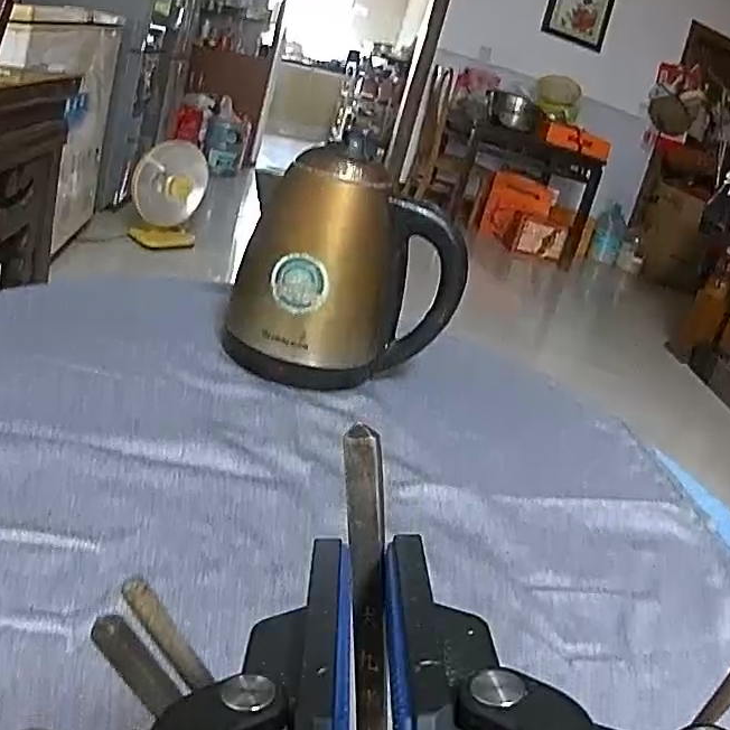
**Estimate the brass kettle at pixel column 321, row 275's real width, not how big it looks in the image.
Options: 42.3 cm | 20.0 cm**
20.0 cm

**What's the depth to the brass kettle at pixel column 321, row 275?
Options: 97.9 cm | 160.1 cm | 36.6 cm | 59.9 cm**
59.9 cm

